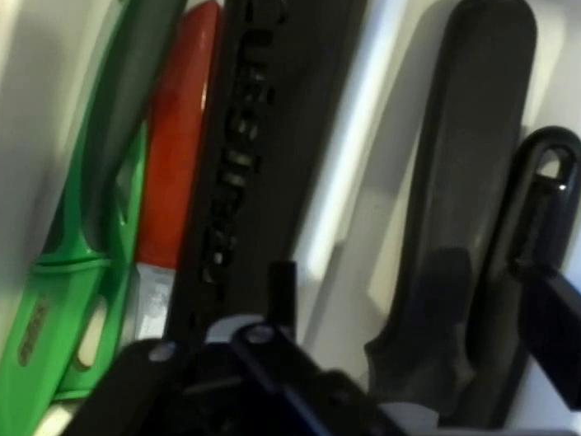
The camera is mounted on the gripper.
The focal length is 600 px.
(1) i need the depth for the red handle @ (178,138)
Report lengths in cm. Write numbers in words.
Solution: twenty centimetres
(2) How far off is the spot at pixel (501,351) from whoever took this picture? Report lengths in cm. Write numbers in words.
Solution: twenty centimetres
(3) Would you say the spot at pixel (550,142) sits under 50 centimetres away from the camera? Answer yes or no.
Solution: yes
(4) How far apart are the spot at pixel (191,52) and the red handle @ (178,138) in real space, point to point? Report lengths in cm. Write numbers in words.
Solution: three centimetres
(5) Guess how far the spot at pixel (577,149) is from the lens. Report lengths in cm. Write numbers in words.
Solution: twenty centimetres
